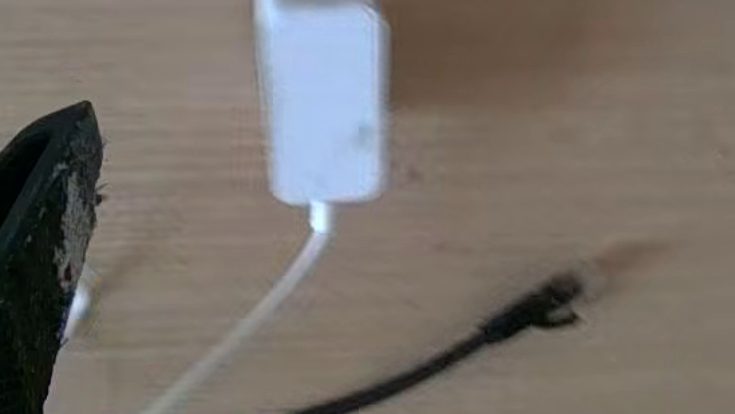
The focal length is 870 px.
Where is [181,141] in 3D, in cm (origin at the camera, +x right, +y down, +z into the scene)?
(-5.6, -2.0, 25.9)

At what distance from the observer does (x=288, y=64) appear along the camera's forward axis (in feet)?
0.679

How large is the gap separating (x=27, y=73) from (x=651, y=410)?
0.241 metres

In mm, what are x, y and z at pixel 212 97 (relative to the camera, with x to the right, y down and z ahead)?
(-46, -33, 256)

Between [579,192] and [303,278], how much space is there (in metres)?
0.094

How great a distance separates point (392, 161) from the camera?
27.1 cm

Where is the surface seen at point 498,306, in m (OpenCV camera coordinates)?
(0.044, 0.033, 0.295)

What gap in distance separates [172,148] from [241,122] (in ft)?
0.073

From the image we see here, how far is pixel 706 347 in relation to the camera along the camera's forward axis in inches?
12.40

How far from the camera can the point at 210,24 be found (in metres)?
0.250

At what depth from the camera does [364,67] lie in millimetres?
208

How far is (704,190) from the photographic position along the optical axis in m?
0.295

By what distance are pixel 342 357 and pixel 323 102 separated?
0.357 feet

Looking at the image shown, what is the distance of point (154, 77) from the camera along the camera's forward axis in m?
0.253

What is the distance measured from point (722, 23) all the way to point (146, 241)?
7.67 inches

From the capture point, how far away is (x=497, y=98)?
0.890ft

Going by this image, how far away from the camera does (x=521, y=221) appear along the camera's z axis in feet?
0.938

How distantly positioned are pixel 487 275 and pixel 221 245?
88 millimetres
